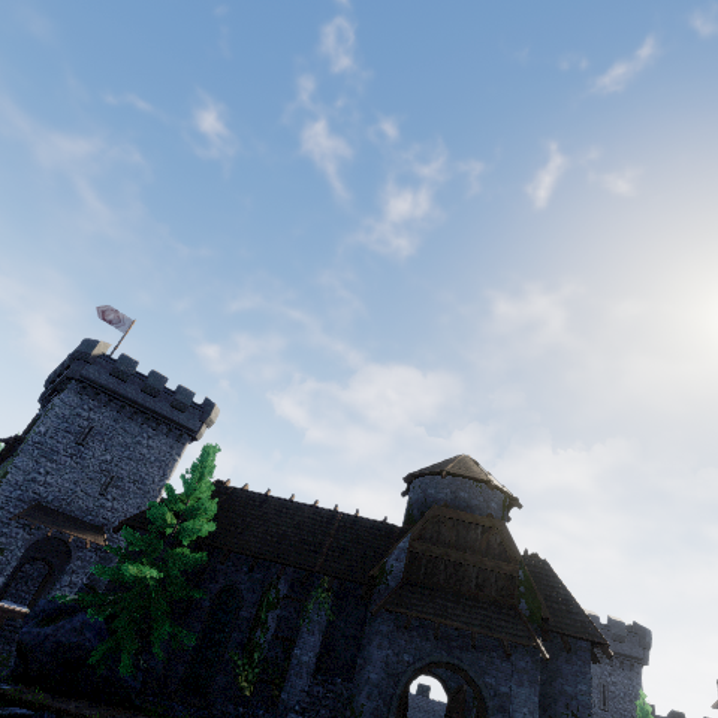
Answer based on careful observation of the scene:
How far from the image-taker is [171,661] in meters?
21.0

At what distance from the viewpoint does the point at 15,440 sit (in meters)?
37.6

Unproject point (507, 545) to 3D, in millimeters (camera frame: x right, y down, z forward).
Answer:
(6211, 7655, 19526)

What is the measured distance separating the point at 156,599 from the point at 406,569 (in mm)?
9747

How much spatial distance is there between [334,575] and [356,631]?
7.87ft

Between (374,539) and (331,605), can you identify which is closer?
(331,605)

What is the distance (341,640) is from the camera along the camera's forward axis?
20.8m

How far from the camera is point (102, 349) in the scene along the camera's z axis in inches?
1532

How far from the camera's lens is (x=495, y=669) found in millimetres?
17329

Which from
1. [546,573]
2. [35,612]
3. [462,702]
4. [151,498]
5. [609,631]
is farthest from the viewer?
[609,631]

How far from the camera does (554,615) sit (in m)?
20.5

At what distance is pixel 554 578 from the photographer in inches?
878

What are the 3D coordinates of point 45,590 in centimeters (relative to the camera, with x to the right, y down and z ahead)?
(-2028, 1519, 3443)

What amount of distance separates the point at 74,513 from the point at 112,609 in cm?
2054

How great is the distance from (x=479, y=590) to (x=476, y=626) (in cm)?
149

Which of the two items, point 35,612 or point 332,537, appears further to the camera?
point 332,537

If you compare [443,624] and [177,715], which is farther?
[177,715]

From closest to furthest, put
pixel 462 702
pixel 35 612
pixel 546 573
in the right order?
pixel 35 612, pixel 546 573, pixel 462 702

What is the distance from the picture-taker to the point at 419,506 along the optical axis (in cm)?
2477

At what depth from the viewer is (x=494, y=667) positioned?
1735 centimetres

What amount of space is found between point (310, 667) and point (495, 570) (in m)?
8.48

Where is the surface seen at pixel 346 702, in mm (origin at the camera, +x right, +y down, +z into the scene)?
(-336, 13436, 19594)

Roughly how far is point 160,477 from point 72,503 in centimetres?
591
